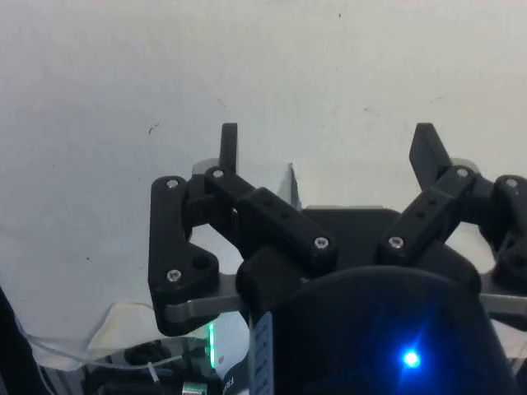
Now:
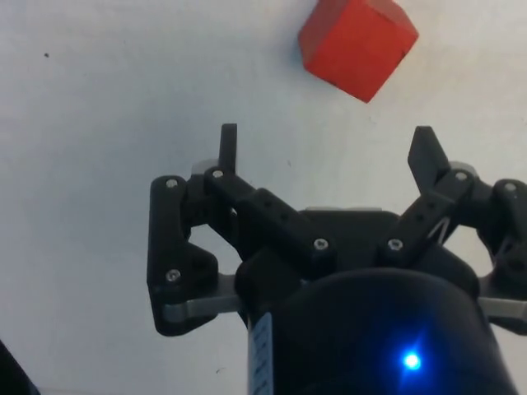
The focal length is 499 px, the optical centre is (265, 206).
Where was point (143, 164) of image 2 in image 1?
out of view
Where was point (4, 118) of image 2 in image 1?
out of view
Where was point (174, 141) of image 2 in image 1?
out of view
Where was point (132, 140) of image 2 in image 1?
out of view
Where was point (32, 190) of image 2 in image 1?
out of view
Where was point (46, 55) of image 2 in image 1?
out of view
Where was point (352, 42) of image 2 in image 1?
out of view
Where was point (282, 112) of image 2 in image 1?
out of view
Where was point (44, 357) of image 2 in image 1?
out of view
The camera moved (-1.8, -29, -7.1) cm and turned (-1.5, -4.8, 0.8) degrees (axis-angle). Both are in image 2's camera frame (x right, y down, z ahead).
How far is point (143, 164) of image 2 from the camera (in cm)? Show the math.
Match in image 1: out of view, so can't triangulate
Depth by eye ≈ 40.1 cm
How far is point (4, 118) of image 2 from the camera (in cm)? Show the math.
Match in image 1: out of view, so can't triangulate
Depth by eye ≈ 37.1 cm
